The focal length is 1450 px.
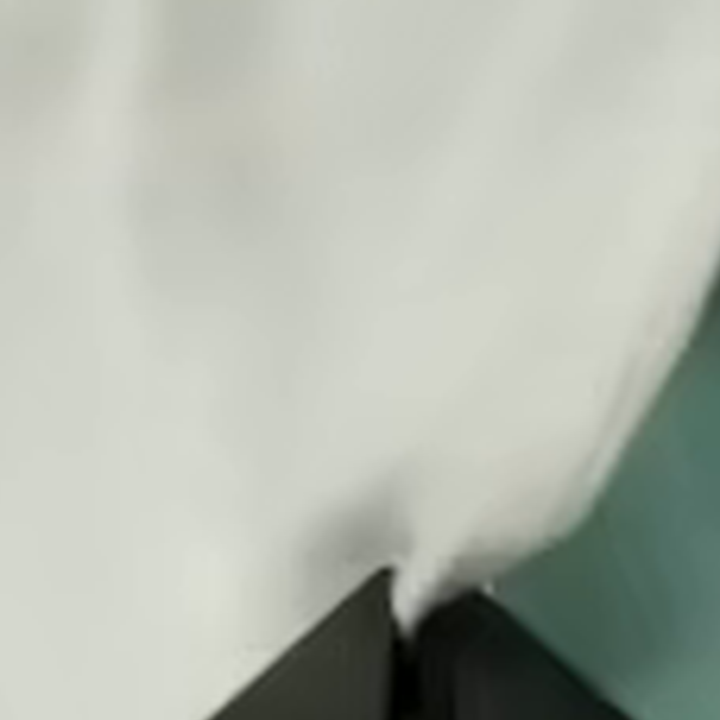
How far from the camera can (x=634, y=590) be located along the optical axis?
8.11 inches

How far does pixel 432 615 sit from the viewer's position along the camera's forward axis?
17.6cm

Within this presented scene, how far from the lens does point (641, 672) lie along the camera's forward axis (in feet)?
0.692

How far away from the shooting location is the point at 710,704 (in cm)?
20.4

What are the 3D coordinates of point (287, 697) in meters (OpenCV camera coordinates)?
(-0.007, 0.034, 0.149)

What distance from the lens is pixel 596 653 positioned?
215mm

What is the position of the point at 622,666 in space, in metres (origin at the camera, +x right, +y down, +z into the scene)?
(0.038, 0.045, 0.213)

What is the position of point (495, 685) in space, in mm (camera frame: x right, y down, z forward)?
(14, 34, 153)

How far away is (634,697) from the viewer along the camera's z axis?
21.3 cm

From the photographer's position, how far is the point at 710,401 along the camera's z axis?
18.5 centimetres

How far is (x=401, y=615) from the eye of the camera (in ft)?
0.581

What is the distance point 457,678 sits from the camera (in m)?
0.158
